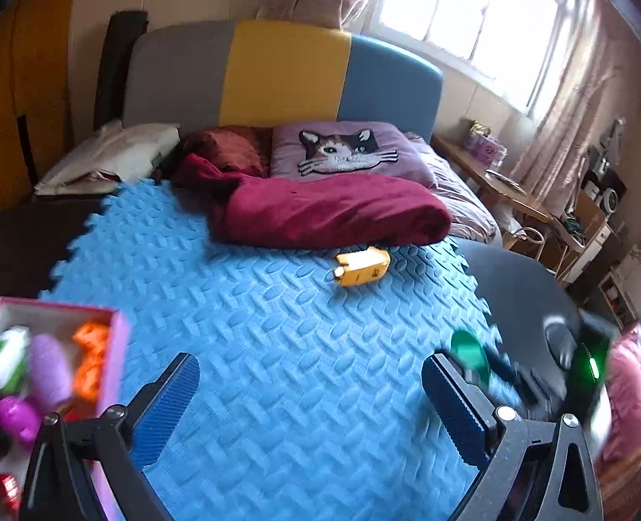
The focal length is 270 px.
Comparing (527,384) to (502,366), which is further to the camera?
(502,366)

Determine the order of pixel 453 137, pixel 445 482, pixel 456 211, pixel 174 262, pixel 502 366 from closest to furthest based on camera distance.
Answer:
pixel 445 482
pixel 502 366
pixel 174 262
pixel 456 211
pixel 453 137

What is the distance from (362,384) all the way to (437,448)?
0.314ft

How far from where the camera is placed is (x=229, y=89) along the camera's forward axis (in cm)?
68.2

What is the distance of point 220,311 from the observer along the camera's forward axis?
0.753 ft

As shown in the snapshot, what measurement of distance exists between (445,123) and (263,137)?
0.940 meters

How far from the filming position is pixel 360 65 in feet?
2.297

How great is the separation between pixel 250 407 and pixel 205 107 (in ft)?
2.823

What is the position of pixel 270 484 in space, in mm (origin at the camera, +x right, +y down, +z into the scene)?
(-33, 155, 135)

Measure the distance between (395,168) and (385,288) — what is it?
14.91 inches

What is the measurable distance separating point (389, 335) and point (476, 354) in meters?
0.093

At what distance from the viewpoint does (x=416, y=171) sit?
55.8cm

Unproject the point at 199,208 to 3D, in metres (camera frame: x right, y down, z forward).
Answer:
(-0.159, -0.071, 0.326)

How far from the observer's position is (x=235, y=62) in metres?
0.638

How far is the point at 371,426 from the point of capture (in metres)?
0.185

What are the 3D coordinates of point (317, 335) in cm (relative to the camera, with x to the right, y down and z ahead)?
(-0.3, 6.8, 23.7)

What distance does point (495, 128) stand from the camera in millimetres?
1137

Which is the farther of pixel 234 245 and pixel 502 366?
pixel 234 245

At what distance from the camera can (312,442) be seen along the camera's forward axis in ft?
0.547

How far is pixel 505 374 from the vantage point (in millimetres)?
190

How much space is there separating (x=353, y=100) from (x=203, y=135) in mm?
524

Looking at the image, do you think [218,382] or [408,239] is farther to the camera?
[408,239]

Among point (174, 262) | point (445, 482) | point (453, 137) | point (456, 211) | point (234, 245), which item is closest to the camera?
point (445, 482)
